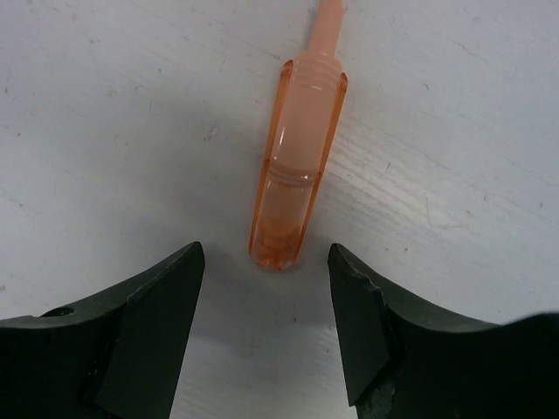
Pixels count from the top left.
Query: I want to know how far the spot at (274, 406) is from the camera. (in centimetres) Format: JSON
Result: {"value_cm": 15.8}
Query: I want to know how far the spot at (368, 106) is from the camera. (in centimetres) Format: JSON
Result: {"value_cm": 14.2}
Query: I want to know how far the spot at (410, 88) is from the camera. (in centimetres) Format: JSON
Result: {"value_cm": 14.1}
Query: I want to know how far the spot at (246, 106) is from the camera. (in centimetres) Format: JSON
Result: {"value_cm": 14.2}
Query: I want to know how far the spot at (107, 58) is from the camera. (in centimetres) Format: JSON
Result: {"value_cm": 13.9}
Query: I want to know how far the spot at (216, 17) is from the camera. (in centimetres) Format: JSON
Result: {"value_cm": 13.8}
